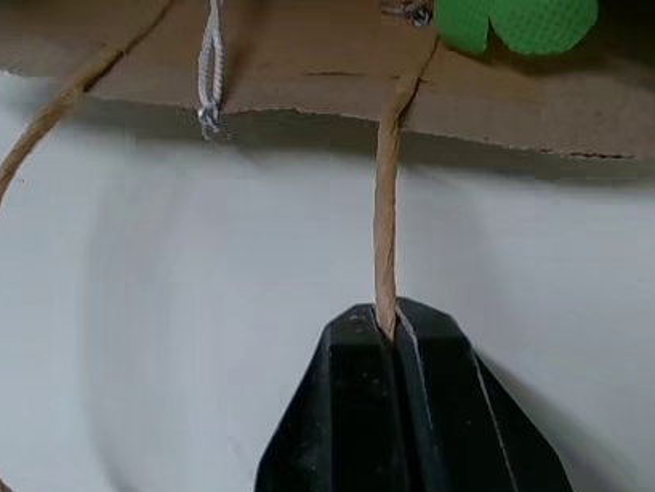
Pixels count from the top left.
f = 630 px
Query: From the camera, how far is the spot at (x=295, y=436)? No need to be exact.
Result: 7 centimeters from the camera.
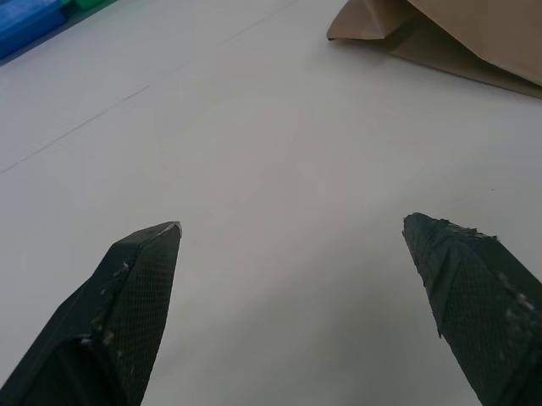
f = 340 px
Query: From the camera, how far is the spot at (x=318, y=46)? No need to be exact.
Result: 27 centimeters from the camera.
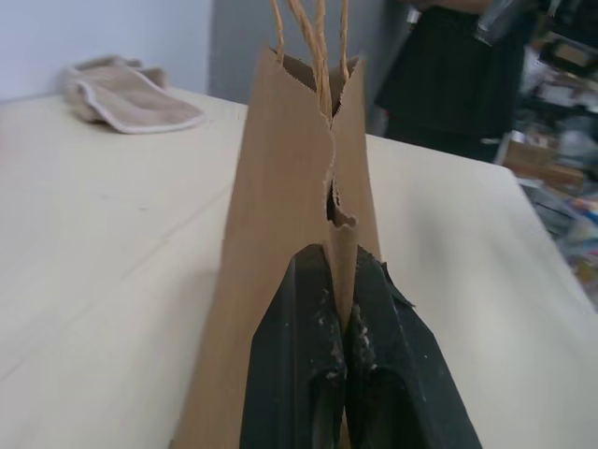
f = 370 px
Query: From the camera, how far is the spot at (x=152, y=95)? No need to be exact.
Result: 64 centimeters from the camera.
